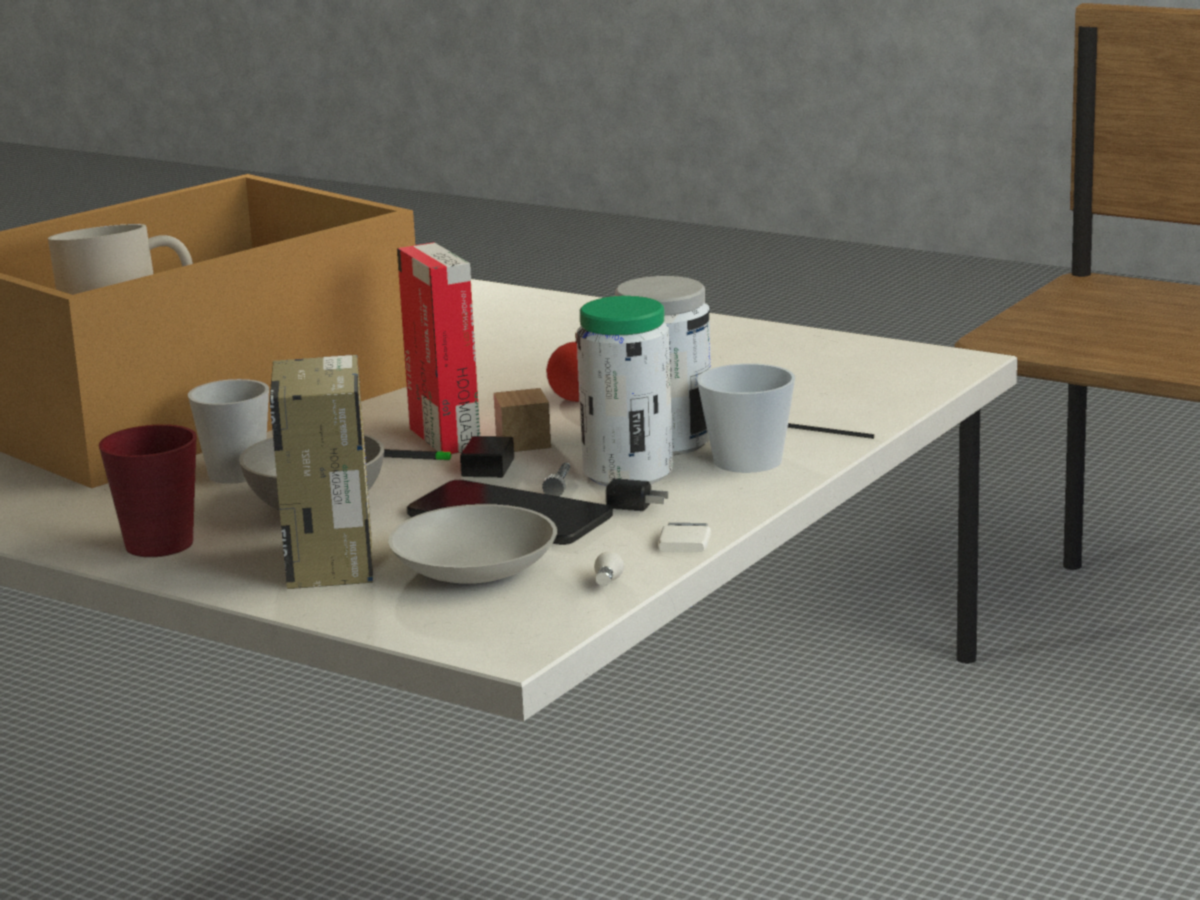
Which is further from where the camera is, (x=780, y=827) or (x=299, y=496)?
(x=780, y=827)

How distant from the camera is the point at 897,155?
17.354 ft

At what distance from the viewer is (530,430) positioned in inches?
81.47

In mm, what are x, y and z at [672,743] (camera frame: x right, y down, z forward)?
(95, 384, 3062)

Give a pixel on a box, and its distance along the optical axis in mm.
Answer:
(321, 471), 1769 mm

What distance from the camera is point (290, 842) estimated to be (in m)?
2.854

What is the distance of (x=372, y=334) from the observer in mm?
2217

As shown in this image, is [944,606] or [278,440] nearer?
[278,440]

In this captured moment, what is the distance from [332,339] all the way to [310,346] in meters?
0.026

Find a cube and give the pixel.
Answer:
(523, 418)

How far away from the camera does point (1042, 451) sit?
13.277 feet

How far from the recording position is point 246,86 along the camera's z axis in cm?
630.2

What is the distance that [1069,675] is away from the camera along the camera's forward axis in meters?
3.206

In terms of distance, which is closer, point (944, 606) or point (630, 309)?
point (630, 309)

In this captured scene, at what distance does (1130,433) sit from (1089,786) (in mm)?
1329

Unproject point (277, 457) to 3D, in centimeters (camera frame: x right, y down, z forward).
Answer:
(-24.2, 0.6, 176.2)

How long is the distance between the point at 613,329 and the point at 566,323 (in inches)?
20.36

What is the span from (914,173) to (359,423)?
368.1 centimetres

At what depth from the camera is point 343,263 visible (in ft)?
7.129
